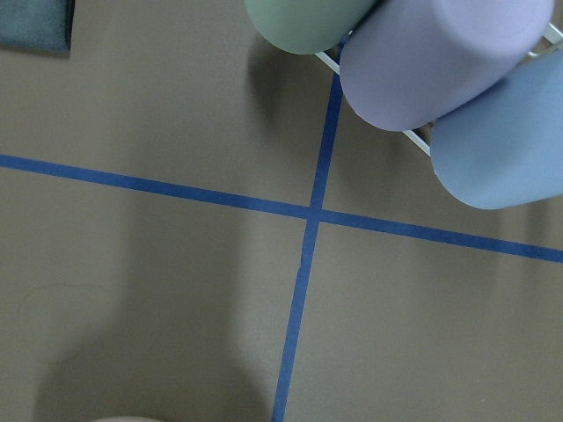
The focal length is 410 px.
real distance the point at (202, 87) to the point at (193, 200): 9.1 cm
real distance the point at (331, 123) to the point at (106, 78): 18.3 cm
real distance the point at (91, 270) to the point at (543, 265): 36.6 cm
